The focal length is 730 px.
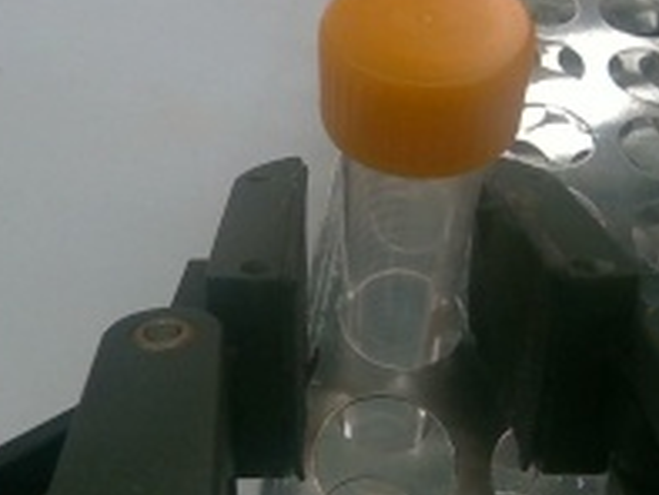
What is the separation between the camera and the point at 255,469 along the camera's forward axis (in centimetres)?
8.2

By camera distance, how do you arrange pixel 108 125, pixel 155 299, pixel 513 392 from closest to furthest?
pixel 513 392, pixel 155 299, pixel 108 125

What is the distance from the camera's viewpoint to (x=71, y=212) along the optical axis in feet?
0.722

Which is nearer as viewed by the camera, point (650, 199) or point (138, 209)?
point (650, 199)

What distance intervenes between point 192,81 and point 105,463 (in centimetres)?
22.1

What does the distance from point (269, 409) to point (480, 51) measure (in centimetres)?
4.4

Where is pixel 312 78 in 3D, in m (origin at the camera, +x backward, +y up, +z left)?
(-0.266, 0.062, 0.006)

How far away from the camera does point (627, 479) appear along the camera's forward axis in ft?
0.251

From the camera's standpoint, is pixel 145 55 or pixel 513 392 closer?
pixel 513 392

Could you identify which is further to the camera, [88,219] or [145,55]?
[145,55]

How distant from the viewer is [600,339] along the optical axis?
0.251ft

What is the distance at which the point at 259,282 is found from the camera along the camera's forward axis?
3.02 inches

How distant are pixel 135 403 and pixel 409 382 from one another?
1.69 inches

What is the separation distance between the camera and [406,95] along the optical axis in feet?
0.194

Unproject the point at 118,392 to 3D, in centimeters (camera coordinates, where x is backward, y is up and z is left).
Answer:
(-6.4, -1.3, 1.8)

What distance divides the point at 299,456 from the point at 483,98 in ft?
0.153

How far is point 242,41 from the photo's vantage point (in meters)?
0.278

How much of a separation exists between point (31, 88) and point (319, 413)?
20.7 cm

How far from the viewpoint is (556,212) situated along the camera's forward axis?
0.276 feet

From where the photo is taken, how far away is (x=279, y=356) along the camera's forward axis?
7.9 centimetres

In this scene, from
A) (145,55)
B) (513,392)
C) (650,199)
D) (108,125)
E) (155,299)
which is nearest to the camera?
(513,392)

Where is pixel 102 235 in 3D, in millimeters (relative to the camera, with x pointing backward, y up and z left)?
(-215, 4, 67)

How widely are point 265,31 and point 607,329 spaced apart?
0.766 ft
